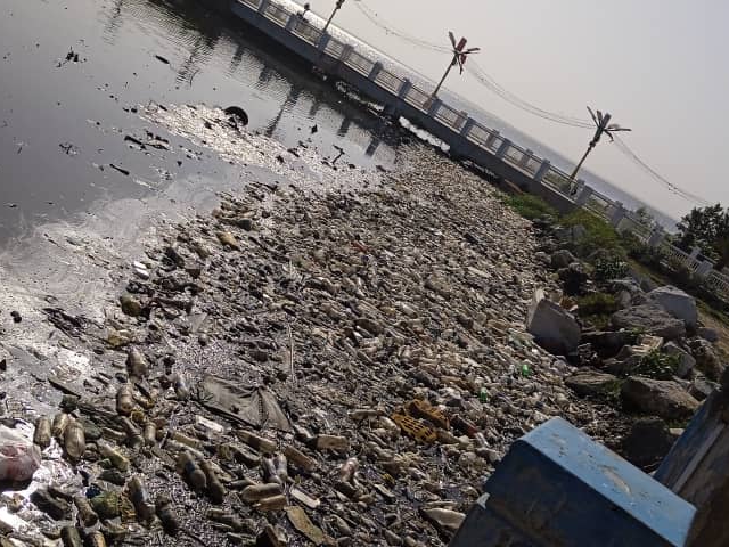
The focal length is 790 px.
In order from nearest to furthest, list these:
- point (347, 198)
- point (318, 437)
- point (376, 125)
point (318, 437) < point (347, 198) < point (376, 125)

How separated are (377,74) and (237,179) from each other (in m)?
27.6

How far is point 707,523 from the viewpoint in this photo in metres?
3.82

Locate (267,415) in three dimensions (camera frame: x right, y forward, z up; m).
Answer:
(-0.84, 6.76, -1.21)

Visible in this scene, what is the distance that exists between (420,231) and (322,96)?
19.4m

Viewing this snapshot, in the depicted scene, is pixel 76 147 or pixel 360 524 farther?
pixel 76 147

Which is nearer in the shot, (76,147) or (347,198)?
(76,147)

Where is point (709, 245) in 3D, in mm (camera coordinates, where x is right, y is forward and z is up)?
(15977, 37581, 1300)

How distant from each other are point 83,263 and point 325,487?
3.73m

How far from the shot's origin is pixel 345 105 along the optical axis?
37244 mm

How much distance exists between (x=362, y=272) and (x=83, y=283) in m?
5.23

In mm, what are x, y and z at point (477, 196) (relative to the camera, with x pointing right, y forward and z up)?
(4143, 29341, 2826)

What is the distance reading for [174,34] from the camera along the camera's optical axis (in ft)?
94.4

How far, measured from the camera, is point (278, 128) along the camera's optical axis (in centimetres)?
2225

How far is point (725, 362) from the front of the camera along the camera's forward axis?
1616 centimetres

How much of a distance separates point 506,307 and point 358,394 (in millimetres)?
7289

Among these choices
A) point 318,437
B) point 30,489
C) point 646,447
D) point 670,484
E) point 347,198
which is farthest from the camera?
point 347,198

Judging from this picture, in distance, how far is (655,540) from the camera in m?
2.32

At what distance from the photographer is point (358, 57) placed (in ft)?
133

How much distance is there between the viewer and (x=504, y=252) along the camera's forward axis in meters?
20.3

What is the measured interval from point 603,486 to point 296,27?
4041 cm

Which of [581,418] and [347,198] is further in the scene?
[347,198]

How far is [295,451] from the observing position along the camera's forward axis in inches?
250
